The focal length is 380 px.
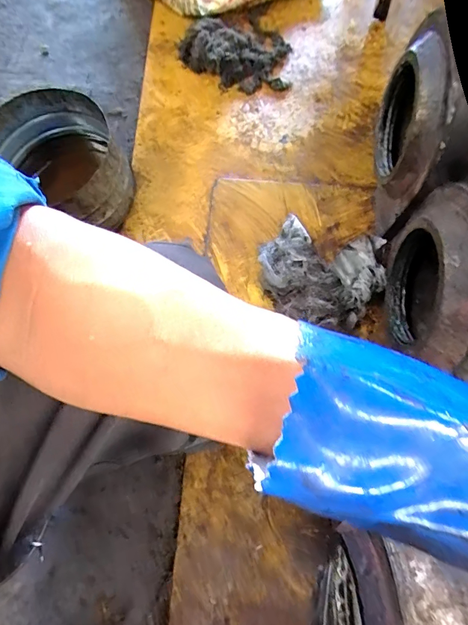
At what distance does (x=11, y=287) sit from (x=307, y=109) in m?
0.882

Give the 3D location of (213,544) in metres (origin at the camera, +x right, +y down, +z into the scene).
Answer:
(-0.035, 0.390, 0.644)

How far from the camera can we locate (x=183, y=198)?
2.701 ft

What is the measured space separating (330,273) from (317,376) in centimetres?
61.6

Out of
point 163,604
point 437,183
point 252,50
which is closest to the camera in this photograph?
point 437,183

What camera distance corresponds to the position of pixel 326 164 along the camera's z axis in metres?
0.826

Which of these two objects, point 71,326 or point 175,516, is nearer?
point 71,326

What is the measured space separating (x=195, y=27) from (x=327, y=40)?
32.2 cm

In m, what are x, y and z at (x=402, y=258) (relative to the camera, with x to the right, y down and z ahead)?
(0.279, -0.089, 0.633)

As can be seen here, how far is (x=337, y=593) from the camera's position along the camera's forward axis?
54.7 centimetres

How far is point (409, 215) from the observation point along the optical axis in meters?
0.640

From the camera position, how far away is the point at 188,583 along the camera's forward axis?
0.623m

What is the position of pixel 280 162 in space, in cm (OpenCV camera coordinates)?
(10.2, -32.9, 84.0)

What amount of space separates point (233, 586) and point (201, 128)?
902 millimetres

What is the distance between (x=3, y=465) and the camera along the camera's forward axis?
31.2 centimetres

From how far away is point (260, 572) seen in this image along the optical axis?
638mm

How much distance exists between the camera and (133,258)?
0.658 ft

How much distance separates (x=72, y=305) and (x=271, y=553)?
63.7cm

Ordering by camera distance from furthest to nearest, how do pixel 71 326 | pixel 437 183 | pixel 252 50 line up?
pixel 252 50
pixel 437 183
pixel 71 326

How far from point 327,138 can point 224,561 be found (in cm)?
85.9

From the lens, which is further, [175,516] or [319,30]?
[319,30]

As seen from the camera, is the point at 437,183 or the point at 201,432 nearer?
the point at 201,432

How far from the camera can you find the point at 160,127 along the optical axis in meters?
0.847
